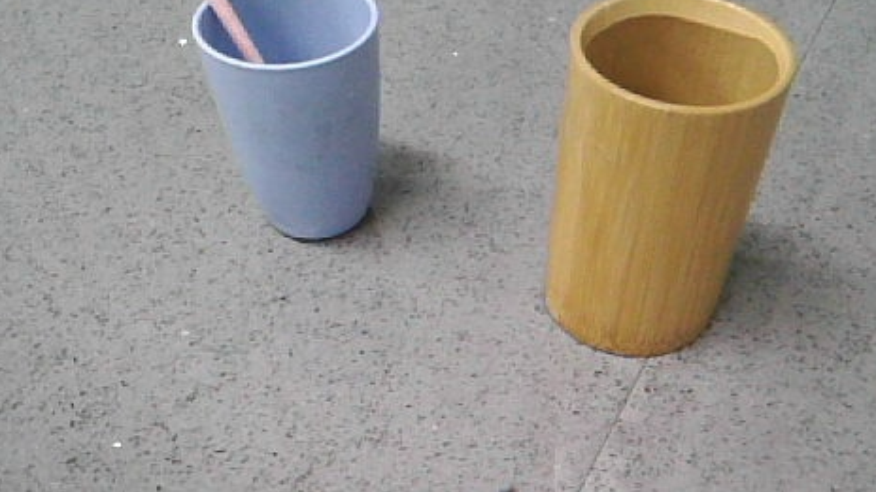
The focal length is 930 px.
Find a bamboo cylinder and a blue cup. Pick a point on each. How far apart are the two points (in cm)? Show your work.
Bamboo cylinder: pixel (682, 76), depth ≈ 38.3 cm
Blue cup: pixel (299, 114), depth ≈ 39.3 cm
Offset across the image ≈ 16.0 cm
Depth offset = 39.3 − 38.3 = 1.0 cm
Total distance = √(offset across the image² + depth offset²) = √(16.0² + 1.0²) = 16.0 cm
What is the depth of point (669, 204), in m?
0.35
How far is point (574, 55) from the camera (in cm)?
34.2
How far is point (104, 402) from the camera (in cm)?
39.7
